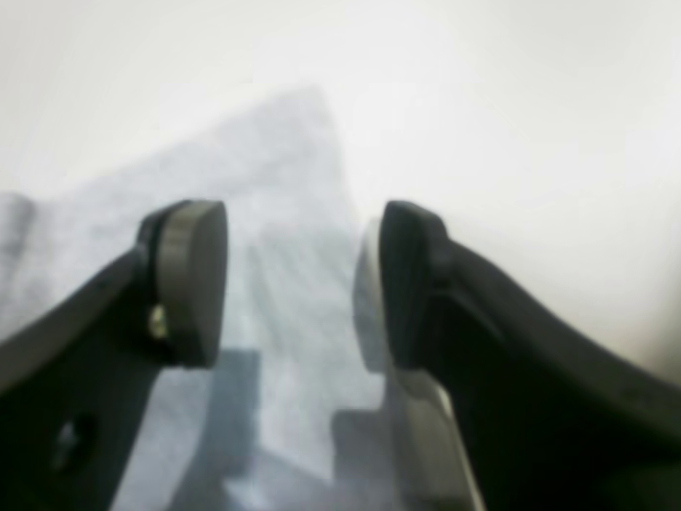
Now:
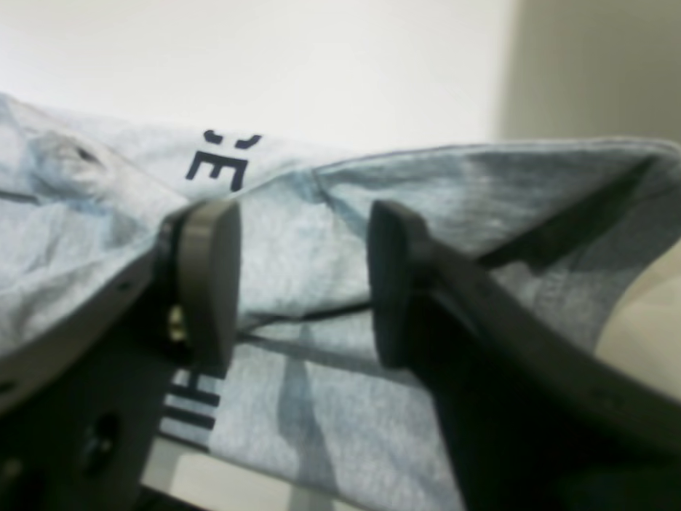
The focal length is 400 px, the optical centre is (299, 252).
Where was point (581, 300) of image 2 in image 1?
out of view
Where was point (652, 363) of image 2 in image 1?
out of view
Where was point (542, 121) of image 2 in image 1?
out of view
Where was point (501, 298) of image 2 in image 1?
on the gripper
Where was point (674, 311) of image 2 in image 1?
out of view
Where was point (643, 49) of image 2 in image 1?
out of view
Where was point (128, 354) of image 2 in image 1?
on the gripper
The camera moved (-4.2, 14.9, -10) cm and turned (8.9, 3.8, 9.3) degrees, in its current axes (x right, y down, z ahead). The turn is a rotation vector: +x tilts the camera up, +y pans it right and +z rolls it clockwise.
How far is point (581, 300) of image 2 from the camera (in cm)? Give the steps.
Same point in image 1: out of view, so can't triangulate
Depth by eye ≈ 15.7 cm
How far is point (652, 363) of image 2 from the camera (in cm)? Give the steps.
Same point in image 1: out of view, so can't triangulate
Depth by eye ≈ 16.8 cm
